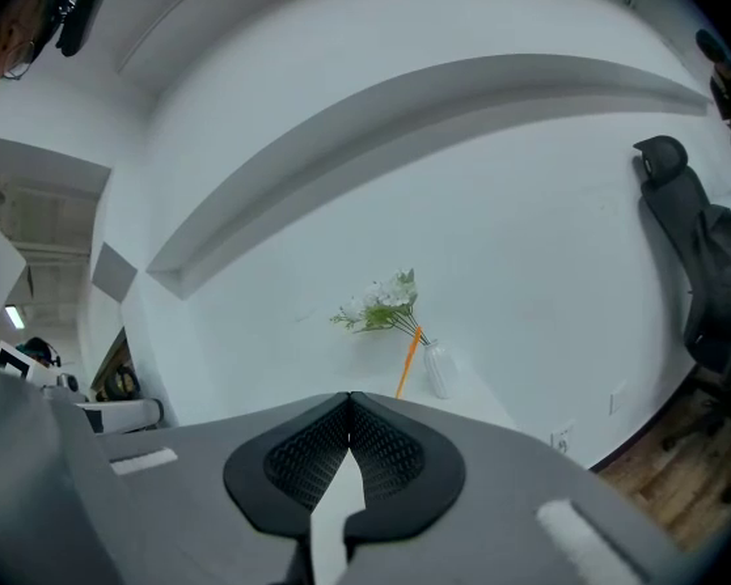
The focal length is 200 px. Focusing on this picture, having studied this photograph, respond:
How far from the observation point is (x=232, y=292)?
620 mm

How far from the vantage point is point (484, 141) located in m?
0.446

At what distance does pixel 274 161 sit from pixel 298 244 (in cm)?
25.1

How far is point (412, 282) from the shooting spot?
14.00 inches

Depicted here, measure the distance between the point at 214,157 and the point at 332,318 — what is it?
2.072 ft

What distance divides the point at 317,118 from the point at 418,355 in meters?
0.655

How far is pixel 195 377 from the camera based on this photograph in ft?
2.005

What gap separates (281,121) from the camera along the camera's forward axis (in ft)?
1.295

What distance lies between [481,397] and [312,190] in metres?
0.703

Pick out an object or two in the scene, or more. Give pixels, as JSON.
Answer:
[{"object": "orange stick", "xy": [409, 359]}]

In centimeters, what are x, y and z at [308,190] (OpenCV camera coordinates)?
(-17.0, -31.5, 55.3)

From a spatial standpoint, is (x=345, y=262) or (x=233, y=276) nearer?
(x=345, y=262)

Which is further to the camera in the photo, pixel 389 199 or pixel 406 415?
pixel 389 199

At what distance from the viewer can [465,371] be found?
1.537ft

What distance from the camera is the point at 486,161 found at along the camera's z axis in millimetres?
448

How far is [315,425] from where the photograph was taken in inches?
2.70

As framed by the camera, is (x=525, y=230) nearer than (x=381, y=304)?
No

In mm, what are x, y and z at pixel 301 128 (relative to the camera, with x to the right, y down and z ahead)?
(-152, -416, 402)
